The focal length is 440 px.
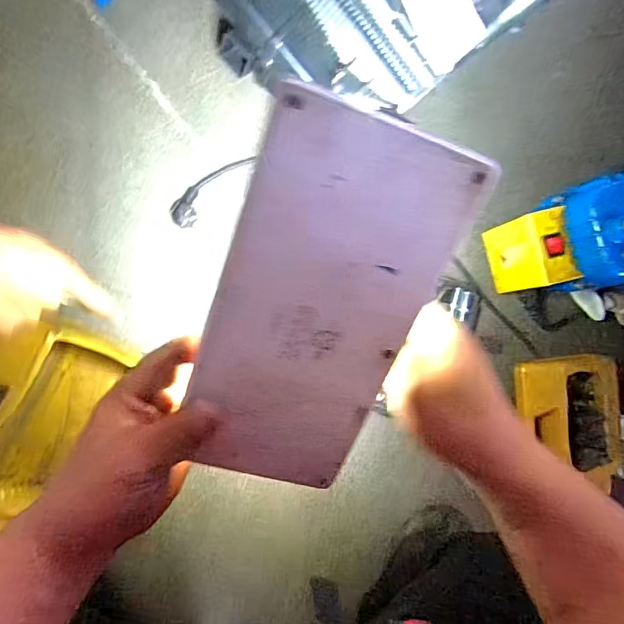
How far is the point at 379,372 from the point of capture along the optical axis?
0.236 meters

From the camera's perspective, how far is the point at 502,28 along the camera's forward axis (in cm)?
52.7

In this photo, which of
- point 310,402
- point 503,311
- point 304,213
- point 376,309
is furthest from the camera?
point 503,311

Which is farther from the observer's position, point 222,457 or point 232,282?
point 222,457

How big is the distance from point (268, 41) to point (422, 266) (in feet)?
1.506

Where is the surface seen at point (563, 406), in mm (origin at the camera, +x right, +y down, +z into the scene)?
(392, 148, 685)

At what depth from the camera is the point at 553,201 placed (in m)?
0.644

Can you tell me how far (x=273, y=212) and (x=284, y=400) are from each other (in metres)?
0.106

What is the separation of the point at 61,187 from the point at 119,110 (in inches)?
5.68

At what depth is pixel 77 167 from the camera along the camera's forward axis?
65.7cm

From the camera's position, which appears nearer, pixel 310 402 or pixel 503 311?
pixel 310 402

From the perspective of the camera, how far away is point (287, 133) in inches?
7.13

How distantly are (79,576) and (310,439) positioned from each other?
0.512 ft

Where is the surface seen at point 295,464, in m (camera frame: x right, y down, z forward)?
(-0.010, 0.092, 0.266)

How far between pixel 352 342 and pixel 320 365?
0.021 m

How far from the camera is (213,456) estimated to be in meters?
0.250

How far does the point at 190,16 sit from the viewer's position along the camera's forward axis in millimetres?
688

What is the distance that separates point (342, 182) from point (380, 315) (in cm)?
6.9

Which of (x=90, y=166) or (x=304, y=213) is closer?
(x=304, y=213)

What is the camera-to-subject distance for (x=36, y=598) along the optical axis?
240 mm

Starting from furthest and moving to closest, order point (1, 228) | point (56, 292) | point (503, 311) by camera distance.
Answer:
point (503, 311) → point (56, 292) → point (1, 228)

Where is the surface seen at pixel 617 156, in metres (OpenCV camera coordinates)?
(0.610, -0.311, 0.880)

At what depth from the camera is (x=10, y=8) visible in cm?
64.2
